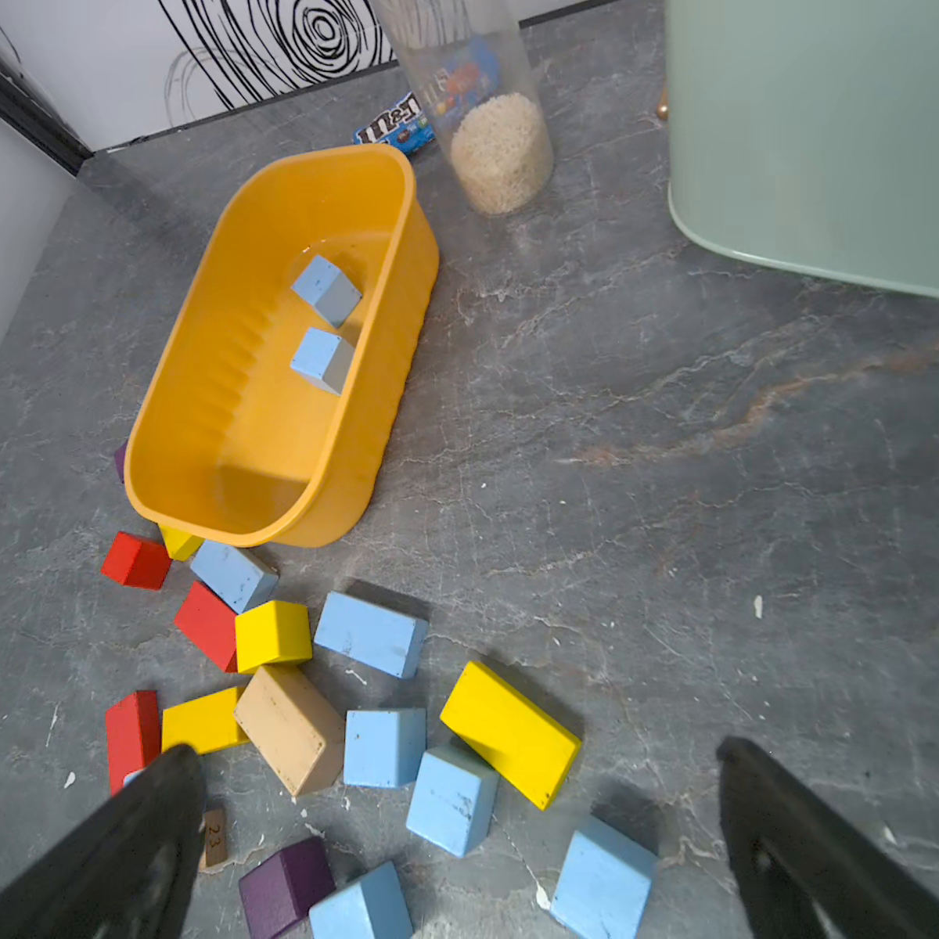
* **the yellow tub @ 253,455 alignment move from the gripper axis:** left 0.151 m / down 0.074 m
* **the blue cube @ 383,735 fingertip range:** 0.170 m
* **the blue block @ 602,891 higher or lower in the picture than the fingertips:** lower
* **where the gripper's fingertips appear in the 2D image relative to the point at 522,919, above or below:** above
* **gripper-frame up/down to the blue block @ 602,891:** down 0.133 m
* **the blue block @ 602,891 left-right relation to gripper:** right
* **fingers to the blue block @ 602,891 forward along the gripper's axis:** 0.048 m
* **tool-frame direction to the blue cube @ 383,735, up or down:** down
